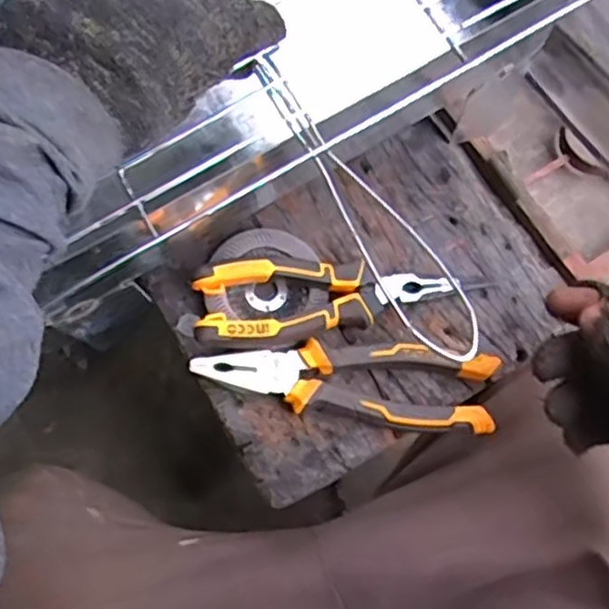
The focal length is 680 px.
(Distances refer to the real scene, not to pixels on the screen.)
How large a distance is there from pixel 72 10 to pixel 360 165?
0.26m

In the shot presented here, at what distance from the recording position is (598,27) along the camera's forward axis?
0.79 meters

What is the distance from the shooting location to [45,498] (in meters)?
0.52

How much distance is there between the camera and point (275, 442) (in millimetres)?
438

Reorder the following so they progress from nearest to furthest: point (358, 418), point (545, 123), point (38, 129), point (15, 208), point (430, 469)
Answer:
point (15, 208) → point (38, 129) → point (358, 418) → point (430, 469) → point (545, 123)

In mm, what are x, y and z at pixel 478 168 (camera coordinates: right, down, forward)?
(241, -188, 947)

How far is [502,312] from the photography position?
478mm

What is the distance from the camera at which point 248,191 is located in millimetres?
449

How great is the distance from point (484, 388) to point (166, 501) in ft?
1.60

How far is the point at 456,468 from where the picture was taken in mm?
478

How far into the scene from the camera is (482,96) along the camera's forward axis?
101.4 cm

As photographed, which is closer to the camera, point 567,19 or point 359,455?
point 359,455

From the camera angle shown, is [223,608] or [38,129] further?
[223,608]

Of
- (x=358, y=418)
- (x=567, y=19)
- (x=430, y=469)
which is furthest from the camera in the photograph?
(x=567, y=19)

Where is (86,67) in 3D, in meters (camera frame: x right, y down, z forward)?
(-0.093, -0.101, 0.290)

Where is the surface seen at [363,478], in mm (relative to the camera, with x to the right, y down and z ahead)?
(70, 206, 813)

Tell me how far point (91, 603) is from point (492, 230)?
1.232 feet

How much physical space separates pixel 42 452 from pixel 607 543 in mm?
619

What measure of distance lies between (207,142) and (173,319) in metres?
0.12

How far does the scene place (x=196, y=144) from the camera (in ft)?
1.42

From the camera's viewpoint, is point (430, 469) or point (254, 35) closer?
point (254, 35)

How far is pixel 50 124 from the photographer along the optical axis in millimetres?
276

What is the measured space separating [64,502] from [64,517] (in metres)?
0.02
